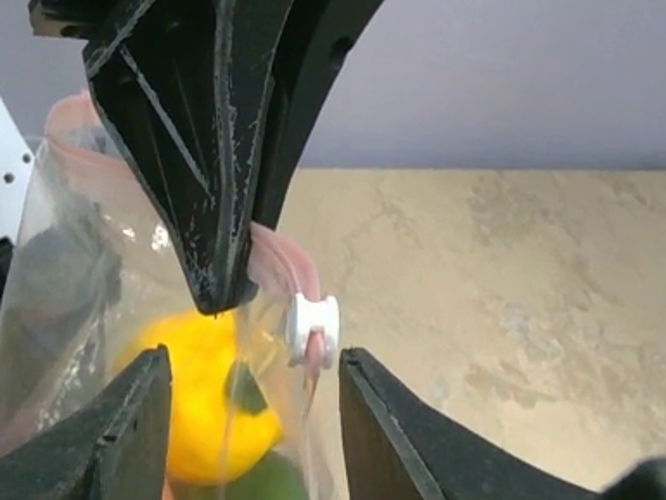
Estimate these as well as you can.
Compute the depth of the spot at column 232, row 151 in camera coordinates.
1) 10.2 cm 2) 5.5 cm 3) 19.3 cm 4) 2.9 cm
3
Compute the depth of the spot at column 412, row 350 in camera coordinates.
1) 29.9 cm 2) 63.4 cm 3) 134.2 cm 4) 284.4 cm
2
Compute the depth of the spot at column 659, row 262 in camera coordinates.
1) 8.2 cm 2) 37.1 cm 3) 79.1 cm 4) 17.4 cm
3
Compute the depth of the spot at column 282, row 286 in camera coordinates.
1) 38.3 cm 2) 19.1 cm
2
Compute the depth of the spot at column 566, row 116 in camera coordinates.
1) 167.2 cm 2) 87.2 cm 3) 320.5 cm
2
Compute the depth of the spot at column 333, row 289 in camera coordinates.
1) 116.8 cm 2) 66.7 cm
2
